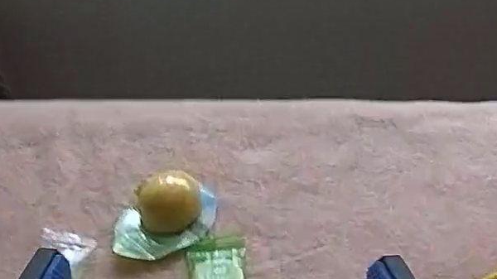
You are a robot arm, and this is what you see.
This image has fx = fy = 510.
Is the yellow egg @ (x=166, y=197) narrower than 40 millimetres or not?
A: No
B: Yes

B

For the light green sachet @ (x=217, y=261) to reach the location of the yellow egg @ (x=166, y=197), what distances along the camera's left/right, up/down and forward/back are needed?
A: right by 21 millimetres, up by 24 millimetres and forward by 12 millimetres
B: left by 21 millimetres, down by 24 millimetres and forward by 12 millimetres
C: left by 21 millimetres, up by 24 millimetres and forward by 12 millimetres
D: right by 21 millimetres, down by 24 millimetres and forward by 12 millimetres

C

